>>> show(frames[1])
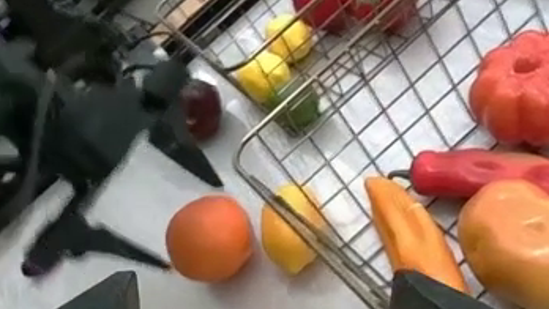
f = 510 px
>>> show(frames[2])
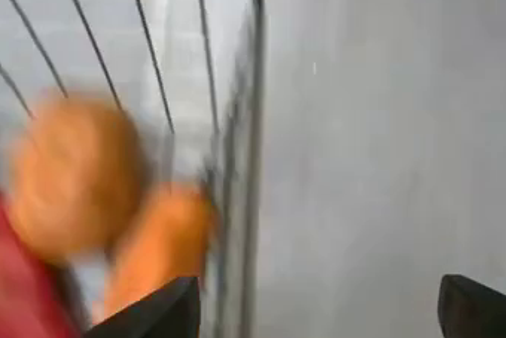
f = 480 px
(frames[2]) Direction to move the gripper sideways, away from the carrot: right.
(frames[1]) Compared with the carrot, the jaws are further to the left in the image.
